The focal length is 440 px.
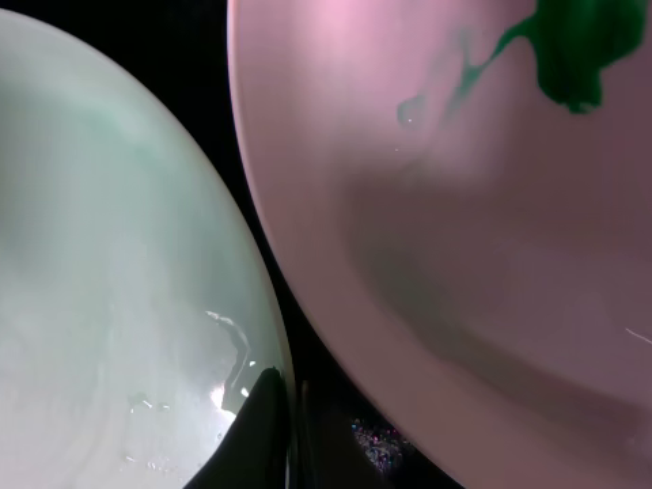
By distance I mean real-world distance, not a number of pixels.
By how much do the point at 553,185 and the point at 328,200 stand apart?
0.040 metres

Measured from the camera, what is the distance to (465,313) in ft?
0.287

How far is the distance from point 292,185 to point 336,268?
0.018 m

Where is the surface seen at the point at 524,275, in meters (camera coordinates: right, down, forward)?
(0.037, 0.006, 0.086)

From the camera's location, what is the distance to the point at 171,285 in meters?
0.098

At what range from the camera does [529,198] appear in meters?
0.084

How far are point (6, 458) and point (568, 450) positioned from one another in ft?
0.439

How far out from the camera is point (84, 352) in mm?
103

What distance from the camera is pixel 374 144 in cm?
8.3

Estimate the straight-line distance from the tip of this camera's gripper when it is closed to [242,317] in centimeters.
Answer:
2.1

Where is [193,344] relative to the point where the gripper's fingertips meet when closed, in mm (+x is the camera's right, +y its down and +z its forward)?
(-21, -12, 4)

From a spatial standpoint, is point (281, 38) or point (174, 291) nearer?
point (281, 38)

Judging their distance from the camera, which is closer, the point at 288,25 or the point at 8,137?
the point at 288,25

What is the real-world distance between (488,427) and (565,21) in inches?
2.88

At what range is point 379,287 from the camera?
0.086 meters

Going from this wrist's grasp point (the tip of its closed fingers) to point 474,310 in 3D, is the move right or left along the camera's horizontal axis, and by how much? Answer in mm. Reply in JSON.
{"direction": "right", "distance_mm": 38}

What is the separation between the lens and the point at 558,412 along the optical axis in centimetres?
8.7

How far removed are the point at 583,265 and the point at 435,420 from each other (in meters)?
0.039

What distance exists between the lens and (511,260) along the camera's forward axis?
8.6 centimetres

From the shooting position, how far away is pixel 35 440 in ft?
0.354

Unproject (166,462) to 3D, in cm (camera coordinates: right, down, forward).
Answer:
(-3.8, 5.3, 10.3)

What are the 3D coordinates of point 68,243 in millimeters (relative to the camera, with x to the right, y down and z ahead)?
(-63, 0, 102)

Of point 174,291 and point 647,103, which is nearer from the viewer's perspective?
point 647,103

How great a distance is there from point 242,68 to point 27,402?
0.331ft
